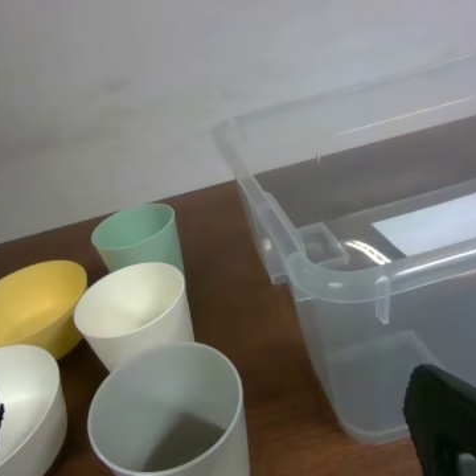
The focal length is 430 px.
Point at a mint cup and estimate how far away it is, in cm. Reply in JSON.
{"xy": [150, 243], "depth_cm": 34.4}
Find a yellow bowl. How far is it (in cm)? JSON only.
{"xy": [17, 312], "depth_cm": 42.9}
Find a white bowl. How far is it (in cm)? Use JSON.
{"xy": [21, 365], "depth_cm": 32.6}
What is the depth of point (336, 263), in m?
0.394
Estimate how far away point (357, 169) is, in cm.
43.4
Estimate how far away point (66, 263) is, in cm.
43.2
